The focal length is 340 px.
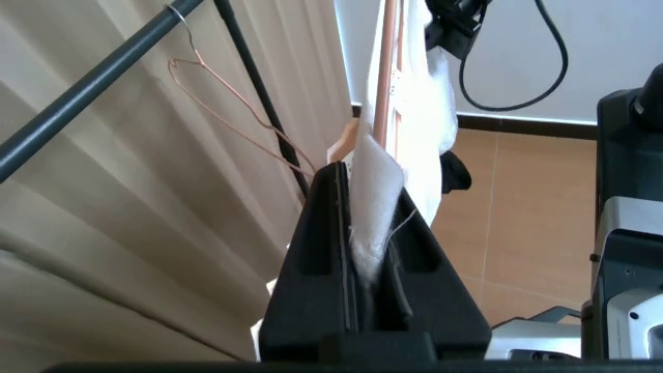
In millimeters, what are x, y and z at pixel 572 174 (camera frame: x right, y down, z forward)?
(1061, -50, 1462)

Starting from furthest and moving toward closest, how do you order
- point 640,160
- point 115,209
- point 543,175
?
point 543,175 > point 115,209 > point 640,160

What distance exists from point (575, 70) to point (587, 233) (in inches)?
25.65

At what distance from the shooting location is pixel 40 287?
57.3 centimetres

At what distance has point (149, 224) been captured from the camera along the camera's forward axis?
772 millimetres

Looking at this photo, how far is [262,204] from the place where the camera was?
49.76 inches

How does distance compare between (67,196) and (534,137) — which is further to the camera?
(534,137)

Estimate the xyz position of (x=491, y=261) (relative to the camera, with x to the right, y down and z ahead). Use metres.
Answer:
(0.639, 0.296, 1.323)

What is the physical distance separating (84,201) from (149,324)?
34.7 cm

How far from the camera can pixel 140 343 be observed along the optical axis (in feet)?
2.599

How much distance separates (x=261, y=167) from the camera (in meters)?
1.194

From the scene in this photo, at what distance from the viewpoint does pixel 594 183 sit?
4.631 ft

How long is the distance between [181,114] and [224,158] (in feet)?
0.730

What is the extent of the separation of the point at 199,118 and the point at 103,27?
310 mm

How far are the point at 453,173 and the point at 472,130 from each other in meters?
0.669

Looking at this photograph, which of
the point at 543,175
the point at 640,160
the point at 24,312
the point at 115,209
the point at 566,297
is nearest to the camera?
the point at 640,160

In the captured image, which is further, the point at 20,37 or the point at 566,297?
the point at 566,297

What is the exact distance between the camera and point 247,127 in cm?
106.6

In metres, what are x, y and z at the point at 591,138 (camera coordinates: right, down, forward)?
(1.195, -0.218, 1.528)

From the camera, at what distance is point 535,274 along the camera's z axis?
1255mm

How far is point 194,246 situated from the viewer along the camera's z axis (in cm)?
91.8

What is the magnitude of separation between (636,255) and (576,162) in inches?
51.85

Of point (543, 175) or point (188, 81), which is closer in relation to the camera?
point (188, 81)
